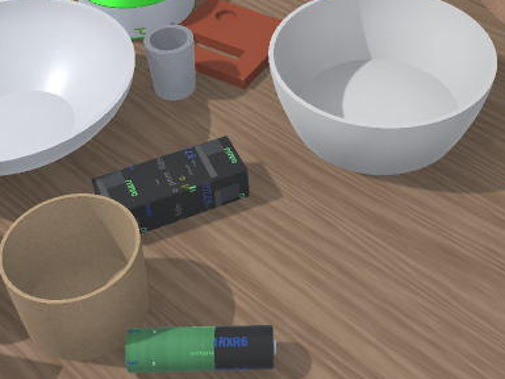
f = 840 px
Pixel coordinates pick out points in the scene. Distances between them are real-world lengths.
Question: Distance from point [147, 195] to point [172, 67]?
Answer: approximately 10.6 centimetres

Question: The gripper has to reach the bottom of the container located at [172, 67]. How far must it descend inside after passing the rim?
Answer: approximately 3.7 centimetres

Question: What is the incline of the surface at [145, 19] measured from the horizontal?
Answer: approximately 90°

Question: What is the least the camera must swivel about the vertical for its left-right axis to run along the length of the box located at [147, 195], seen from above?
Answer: approximately 23°

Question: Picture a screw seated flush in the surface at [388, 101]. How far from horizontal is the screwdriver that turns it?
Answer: approximately 90°

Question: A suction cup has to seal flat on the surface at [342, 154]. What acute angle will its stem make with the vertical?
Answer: approximately 71°

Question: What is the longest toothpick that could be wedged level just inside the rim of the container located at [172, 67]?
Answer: approximately 2.4 centimetres

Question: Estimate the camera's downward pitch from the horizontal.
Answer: approximately 47°

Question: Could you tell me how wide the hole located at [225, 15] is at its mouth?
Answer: approximately 1.5 centimetres

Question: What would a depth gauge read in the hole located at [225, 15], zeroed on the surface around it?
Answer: approximately 0.3 centimetres

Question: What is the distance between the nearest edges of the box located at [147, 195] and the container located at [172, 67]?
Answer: approximately 6.7 centimetres

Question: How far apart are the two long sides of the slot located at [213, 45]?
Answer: approximately 1.2 centimetres

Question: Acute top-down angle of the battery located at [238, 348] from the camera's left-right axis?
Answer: approximately 1°

